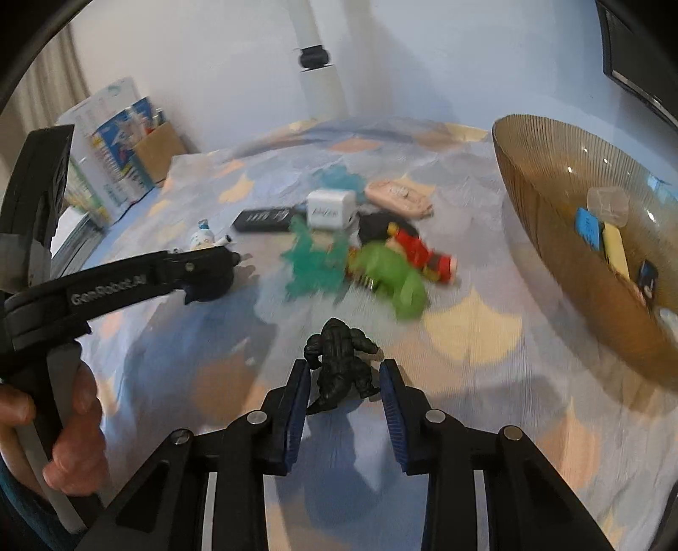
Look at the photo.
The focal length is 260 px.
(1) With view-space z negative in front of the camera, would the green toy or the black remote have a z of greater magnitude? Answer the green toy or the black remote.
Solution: the black remote
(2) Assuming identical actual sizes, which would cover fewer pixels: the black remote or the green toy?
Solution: the black remote
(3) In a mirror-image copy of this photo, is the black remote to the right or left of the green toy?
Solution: right
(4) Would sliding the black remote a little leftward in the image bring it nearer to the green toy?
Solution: no
